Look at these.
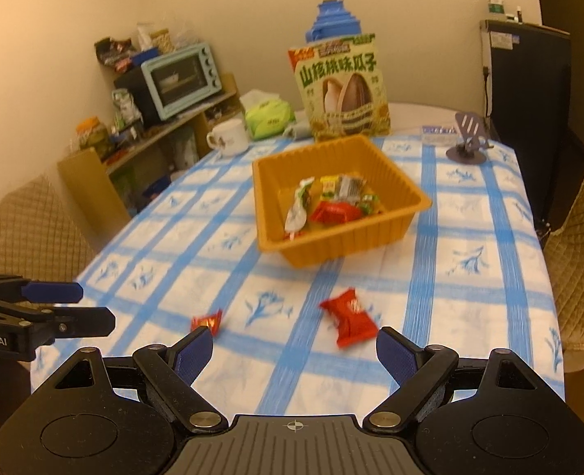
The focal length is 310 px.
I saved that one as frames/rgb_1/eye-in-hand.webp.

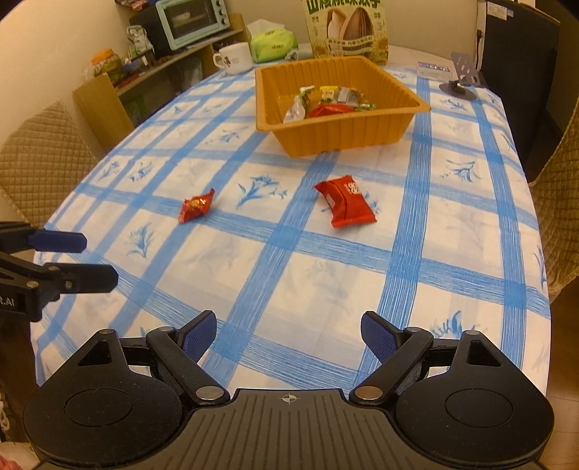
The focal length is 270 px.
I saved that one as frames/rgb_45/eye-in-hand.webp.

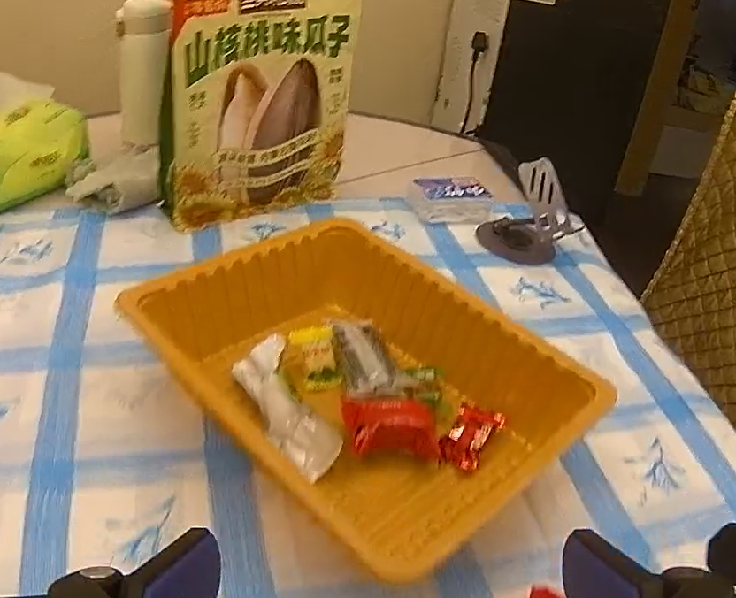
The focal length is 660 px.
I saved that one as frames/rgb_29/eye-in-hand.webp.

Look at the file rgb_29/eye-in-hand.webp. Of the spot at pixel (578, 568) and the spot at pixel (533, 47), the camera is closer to the spot at pixel (578, 568).
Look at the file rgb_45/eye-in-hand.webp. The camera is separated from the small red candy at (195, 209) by 11.5 inches.
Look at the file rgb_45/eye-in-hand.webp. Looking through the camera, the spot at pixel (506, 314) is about 7.0 inches away.
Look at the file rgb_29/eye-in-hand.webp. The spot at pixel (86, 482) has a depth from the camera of 14.7 inches.
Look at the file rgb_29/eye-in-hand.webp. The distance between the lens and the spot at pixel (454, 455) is 16.5 inches.
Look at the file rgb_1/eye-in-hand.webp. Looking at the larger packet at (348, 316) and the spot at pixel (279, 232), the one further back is the spot at pixel (279, 232).
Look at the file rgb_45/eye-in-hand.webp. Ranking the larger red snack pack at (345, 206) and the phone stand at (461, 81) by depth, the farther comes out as the phone stand.
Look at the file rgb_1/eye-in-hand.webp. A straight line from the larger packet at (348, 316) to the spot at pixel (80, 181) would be 48.2 inches long.
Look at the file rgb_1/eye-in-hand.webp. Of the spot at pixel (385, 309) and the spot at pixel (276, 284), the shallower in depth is the spot at pixel (385, 309).
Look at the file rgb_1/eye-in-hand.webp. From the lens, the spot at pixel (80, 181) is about 40.5 inches away.
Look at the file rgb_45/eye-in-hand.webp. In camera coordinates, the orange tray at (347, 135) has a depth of 12.3 inches.
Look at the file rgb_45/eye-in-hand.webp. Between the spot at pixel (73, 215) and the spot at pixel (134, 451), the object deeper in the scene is the spot at pixel (73, 215).
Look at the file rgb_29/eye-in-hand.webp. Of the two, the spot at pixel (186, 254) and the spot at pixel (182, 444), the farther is the spot at pixel (186, 254).
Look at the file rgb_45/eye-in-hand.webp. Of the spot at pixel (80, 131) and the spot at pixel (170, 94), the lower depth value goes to the spot at pixel (80, 131).
